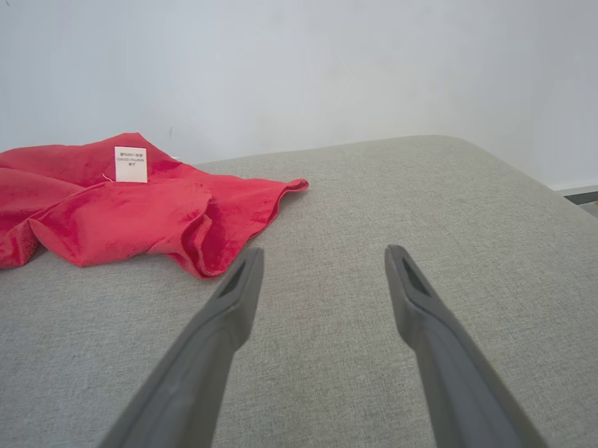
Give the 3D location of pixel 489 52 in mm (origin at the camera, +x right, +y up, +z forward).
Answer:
(382, 347, 563)

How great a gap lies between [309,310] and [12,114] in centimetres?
69.7

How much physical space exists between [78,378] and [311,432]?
137 mm

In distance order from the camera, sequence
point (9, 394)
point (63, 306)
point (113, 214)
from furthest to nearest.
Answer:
point (113, 214), point (63, 306), point (9, 394)

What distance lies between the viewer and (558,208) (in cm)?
27.1

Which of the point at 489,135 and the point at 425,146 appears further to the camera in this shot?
the point at 489,135

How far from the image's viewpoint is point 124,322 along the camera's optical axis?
0.681 feet

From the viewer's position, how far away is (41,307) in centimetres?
22.5

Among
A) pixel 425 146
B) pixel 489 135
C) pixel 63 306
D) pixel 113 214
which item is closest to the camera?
pixel 63 306

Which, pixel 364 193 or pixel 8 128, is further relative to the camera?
pixel 8 128

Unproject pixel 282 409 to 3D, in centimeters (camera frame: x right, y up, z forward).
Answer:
(-0.9, -9.7, 15.9)

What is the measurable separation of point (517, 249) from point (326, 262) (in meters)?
0.155

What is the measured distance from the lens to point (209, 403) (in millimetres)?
67

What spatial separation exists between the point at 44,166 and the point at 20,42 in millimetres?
360

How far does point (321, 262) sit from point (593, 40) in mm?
813

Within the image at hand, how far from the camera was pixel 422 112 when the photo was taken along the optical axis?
0.625m

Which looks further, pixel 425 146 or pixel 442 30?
pixel 442 30

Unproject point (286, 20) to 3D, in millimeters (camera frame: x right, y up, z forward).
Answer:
(-22, 352, 522)

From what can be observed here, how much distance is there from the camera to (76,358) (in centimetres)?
19.2

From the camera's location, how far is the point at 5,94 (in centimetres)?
56.0

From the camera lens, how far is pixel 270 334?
0.626 feet

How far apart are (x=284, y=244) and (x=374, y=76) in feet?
1.561

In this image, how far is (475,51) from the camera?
0.561 meters
